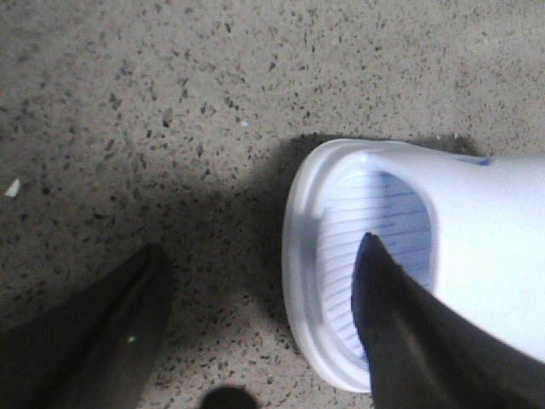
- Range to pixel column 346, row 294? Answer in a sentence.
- The distance between the camera and pixel column 346, row 294 comes out to 5.6 in.
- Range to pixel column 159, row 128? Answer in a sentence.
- The distance between the camera and pixel column 159, row 128 comes out to 5.0 in.
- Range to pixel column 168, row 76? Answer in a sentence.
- The distance between the camera and pixel column 168, row 76 comes out to 5.0 in.
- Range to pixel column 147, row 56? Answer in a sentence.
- The distance between the camera and pixel column 147, row 56 comes out to 4.9 in.
